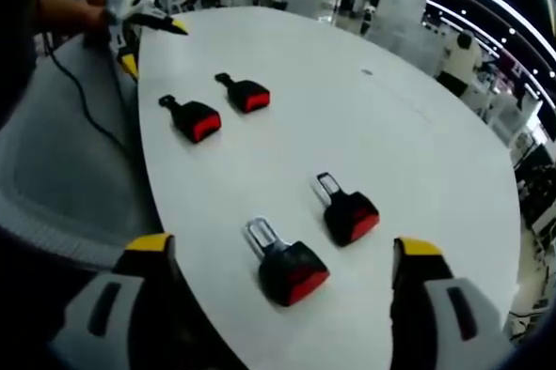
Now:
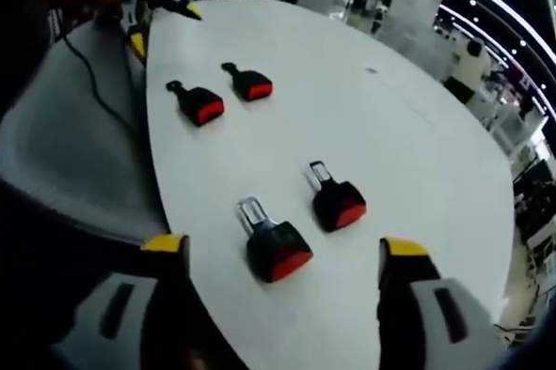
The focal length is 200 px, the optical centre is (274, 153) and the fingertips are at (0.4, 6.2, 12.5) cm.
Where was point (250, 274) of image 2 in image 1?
[265, 299]
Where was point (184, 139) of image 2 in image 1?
[181, 157]
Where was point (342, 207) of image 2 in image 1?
[355, 219]
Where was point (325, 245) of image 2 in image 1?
[339, 260]
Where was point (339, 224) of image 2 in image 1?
[353, 238]
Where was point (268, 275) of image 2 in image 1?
[285, 299]
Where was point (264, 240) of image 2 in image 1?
[277, 263]
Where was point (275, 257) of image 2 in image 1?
[291, 280]
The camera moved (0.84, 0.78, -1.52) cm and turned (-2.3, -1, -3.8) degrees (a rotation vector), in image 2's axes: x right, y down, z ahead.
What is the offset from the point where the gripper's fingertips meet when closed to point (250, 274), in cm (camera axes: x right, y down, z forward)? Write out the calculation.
Match in image 1: (265, 299)
Lens distortion: too large to triangulate
Estimated depth ≈ 16.5 cm
Right of the camera ≈ -2.3 cm
Down from the camera ≈ 11.6 cm
Offset = (right, down, depth) − fingertips = (-2.3, 11.6, 16.5) − (0.4, 6.2, 12.5) = (-2.7, 5.4, 4.0) cm
Between the fingers? no
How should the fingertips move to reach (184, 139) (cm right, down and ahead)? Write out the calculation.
Match in image 1: (181, 157)
Lens distortion: small
Corrected for the turn = (181, 157) rotated by (2.3, 1, 3.8) degrees = (185, 143)
Shift in y = 143 − 139 = 4 px, too small to triangulate
Estimated depth ≈ 25.8 cm
Right of the camera ≈ -12.5 cm
Down from the camera ≈ -2.0 cm
Offset = (right, down, depth) − fingertips = (-12.5, -2.0, 25.8) − (0.4, 6.2, 12.5) = (-12.9, -8.2, 13.3) cm
Between the fingers? no
